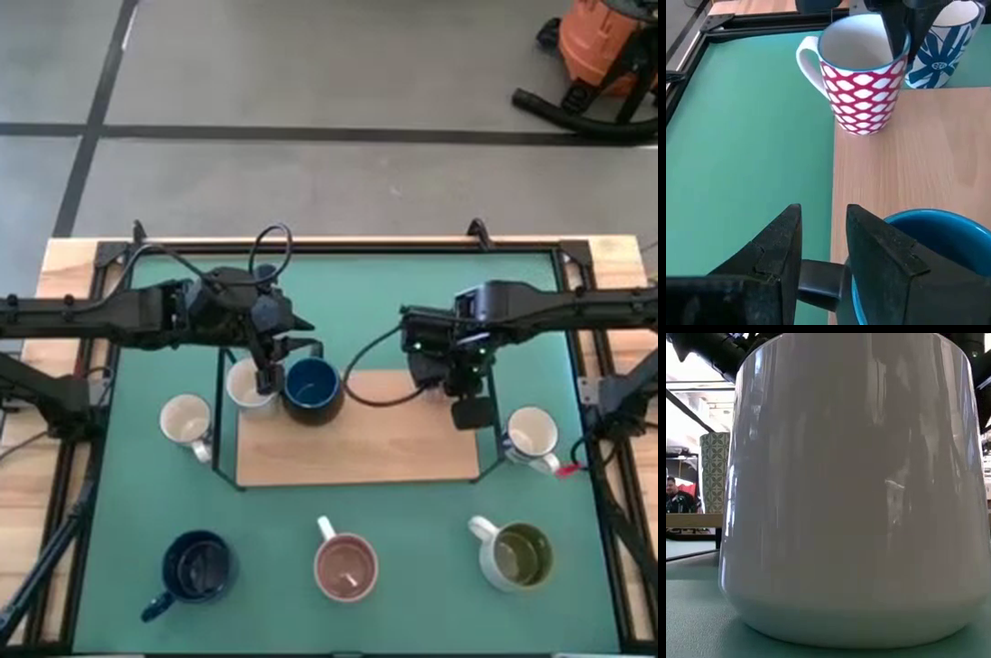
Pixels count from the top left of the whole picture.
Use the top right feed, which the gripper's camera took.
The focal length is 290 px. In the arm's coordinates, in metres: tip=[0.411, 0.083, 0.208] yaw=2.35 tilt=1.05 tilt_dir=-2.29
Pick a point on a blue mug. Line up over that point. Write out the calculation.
Blue mug: pixel (958, 253)
Where the gripper would land: (833, 277)
Error right in the image ≈ 0.072 m
Error up in the image ≈ 0.012 m
Image right, in the arm's axes = (cos(yaw), sin(yaw)) = (cos(2.35), sin(2.35)) = (-0.703, 0.711)
Image up, in the arm's axes = (-sin(yaw), cos(yaw)) = (-0.711, -0.703)
Move = error right × image right + error up × image up = 0.072 × (-0.703, 0.711) + 0.012 × (-0.711, -0.703) = (-0.059, 0.043) m
Goal = tip + move = (0.411, 0.083) + (-0.059, 0.043) = (0.352, 0.126) m
Distance to move = √((-0.059)² + 0.043²) = 0.073 m
Lined up to begin with (within 0.02 m)? 0.073 ≥ 0.02, so no
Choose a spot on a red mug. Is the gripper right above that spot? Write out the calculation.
Red mug: pixel (867, 90)
Where the gripper would land: (833, 277)
Error right in the image ≈ 0.046 m
Error up in the image ≈ 0.170 m
Image right, in the arm's axes = (cos(yaw), sin(yaw)) = (cos(2.35), sin(2.35)) = (-0.703, 0.711)
Image up, in the arm's axes = (-sin(yaw), cos(yaw)) = (-0.711, -0.703)
Move = error right × image right + error up × image up = 0.046 × (-0.703, 0.711) + 0.170 × (-0.711, -0.703) = (-0.153, -0.087) m
Goal = tip + move = (0.411, 0.083) + (-0.153, -0.087) = (0.258, -0.004) m
Distance to move = √((-0.153)² + (-0.087)²) = 0.176 m
Lined up (within 0.02 m)? 0.176 ≥ 0.02, so no
